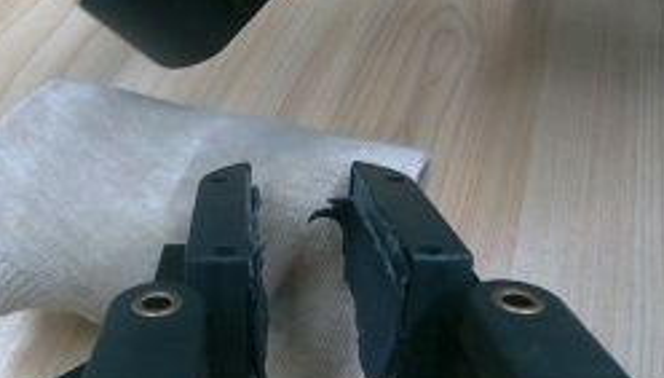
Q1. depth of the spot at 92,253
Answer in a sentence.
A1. It's 10.7 cm away.

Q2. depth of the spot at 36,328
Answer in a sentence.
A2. It's 12.9 cm away.

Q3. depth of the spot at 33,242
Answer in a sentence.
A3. It's 11.3 cm away.

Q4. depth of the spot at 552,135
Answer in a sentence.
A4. It's 19.6 cm away.

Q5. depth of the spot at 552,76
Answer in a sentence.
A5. It's 21.4 cm away.

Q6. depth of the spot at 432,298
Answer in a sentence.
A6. It's 6.6 cm away.

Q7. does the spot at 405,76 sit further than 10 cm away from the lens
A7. Yes

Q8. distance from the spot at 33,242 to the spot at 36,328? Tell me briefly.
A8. Just about 2.9 cm.

